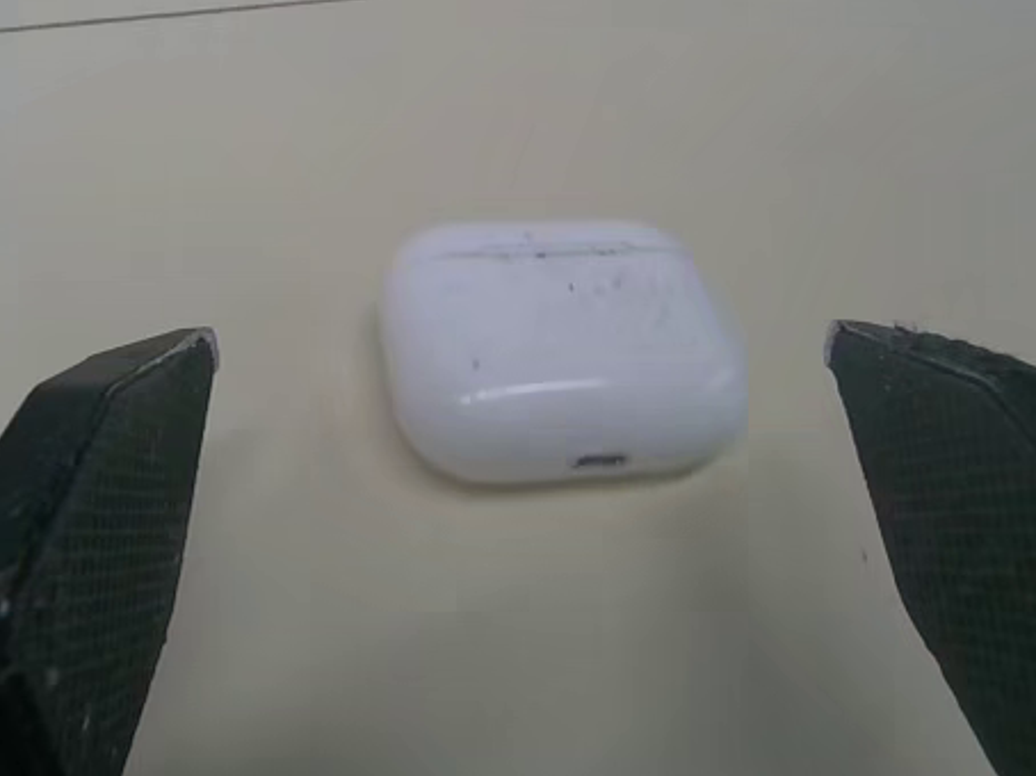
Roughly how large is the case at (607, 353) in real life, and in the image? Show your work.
Actual size ≈ 5.4 cm
Endpoints: (384, 353), (742, 353)
Size in the image = 742 − 384 = 358 px
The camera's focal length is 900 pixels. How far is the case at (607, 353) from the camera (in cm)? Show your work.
Distance from the camera = focal length × actual size / size in the image = 900 × 5.4 / 358 = 13.6 cm
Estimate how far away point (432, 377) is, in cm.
12.5
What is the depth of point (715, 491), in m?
0.136
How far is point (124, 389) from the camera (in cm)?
7.6
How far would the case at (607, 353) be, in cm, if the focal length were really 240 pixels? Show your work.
Distance from the camera = focal length × actual size / size in the image = 240 × 5.4 / 358 = 3.6 cm
